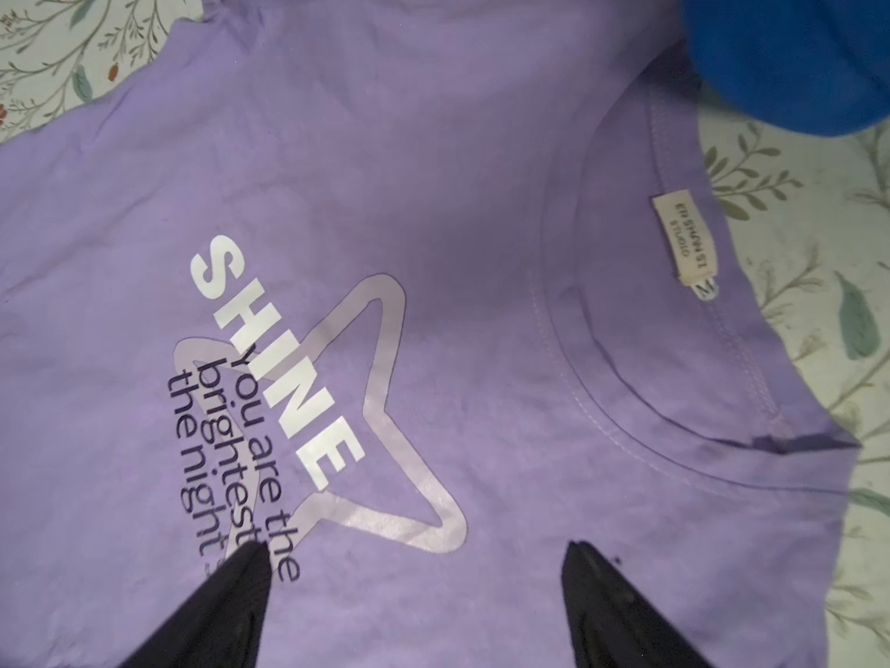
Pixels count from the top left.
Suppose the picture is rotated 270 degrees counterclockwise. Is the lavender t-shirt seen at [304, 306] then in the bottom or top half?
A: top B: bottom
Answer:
A
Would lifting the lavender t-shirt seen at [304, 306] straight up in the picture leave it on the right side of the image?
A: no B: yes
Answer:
A
